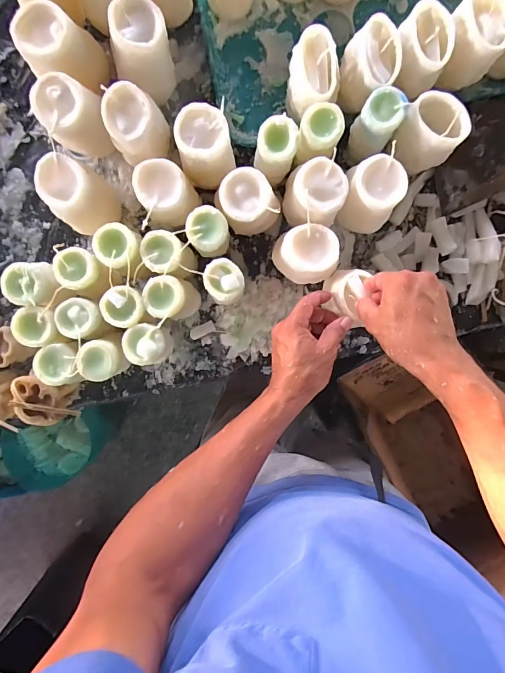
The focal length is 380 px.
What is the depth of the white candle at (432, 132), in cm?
47.8
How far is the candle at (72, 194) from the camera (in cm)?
49.6
